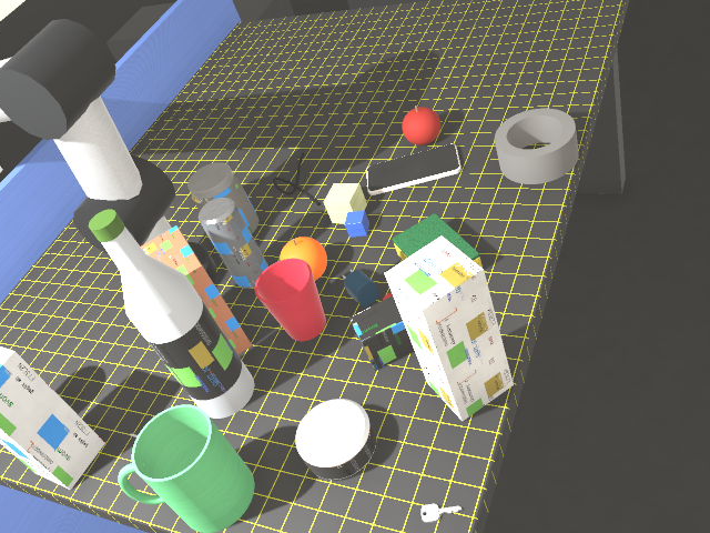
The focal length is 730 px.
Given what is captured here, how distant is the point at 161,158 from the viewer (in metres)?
1.39

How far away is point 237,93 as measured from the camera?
1.48 m

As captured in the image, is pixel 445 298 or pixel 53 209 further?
pixel 53 209

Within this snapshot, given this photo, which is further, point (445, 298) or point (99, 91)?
point (99, 91)

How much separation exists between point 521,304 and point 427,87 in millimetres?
541

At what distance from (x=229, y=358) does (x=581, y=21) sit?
0.86 metres

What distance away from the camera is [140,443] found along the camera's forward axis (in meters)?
0.76

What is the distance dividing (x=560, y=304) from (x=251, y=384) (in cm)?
129.2

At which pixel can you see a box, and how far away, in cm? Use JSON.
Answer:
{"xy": [21, 412], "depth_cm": 81.1}

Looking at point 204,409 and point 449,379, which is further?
point 204,409

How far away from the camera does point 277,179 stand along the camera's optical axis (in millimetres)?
1214

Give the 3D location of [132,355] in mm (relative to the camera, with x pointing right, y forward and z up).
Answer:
(-313, 1021, -126)

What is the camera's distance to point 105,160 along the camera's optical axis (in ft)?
2.94

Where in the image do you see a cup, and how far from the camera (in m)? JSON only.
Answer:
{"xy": [295, 310], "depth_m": 0.891}

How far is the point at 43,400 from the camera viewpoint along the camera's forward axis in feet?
2.73

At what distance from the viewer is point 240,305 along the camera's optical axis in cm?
102.7

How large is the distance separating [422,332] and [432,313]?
47mm

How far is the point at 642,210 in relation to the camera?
2.15 meters

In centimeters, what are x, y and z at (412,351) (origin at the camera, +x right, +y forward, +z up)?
(6.8, 87.4, -10.1)
